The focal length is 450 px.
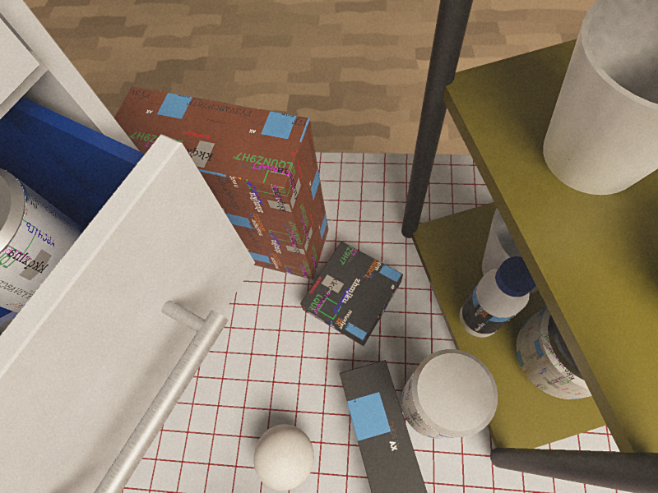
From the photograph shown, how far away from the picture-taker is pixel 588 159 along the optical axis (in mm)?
241

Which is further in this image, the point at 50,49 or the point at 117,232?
the point at 50,49

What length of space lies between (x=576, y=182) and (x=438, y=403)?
189mm

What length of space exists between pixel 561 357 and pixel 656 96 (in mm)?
211

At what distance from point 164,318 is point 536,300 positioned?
388 millimetres

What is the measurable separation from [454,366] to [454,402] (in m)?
0.03

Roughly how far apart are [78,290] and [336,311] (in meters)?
0.32

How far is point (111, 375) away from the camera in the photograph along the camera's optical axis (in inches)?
9.24

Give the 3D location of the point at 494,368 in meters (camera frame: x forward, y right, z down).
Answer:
(0.460, 0.168, 0.124)

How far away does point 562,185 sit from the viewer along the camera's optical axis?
27.3 cm

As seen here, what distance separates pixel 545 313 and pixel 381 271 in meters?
0.17

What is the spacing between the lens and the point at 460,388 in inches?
13.87

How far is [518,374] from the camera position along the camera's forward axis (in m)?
0.46

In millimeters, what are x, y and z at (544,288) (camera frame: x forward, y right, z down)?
(255, 121, 24)

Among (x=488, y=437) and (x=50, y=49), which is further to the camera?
(x=488, y=437)

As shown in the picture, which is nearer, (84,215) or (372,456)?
(84,215)

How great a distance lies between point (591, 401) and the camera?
441mm

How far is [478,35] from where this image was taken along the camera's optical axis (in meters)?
1.63

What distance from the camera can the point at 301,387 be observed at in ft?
1.57

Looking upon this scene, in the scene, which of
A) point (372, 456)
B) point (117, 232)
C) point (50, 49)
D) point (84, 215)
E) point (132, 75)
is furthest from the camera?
point (132, 75)

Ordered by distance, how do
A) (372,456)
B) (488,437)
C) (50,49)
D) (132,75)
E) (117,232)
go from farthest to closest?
(132,75) → (488,437) → (372,456) → (50,49) → (117,232)

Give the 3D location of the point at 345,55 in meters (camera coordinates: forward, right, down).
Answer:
(1.636, 0.058, -0.688)

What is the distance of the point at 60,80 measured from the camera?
235mm
